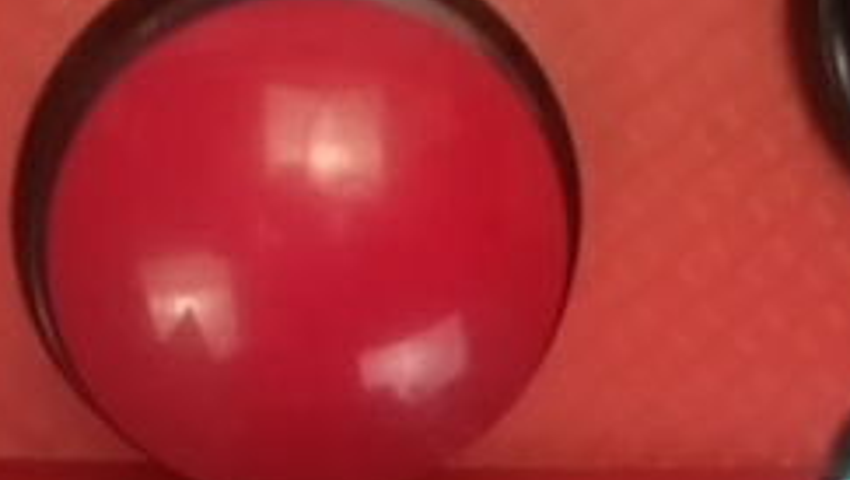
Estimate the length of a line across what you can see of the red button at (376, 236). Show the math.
Physical size: about 7.1 cm
Endpoints: (40, 236), (571, 236)
Size in pixels = 571 - 40 = 531 px
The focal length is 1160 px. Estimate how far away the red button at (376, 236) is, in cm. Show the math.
Distance = focal length * physical size / size in pixels = 1160 * 7.1 / 531 = 15.5 cm
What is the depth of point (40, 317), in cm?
16.3
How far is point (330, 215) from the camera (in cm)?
14.7
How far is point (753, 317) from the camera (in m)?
0.200
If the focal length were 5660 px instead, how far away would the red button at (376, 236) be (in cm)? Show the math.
Distance = focal length * physical size / size in pixels = 5660 * 7.1 / 531 = 75.7 cm
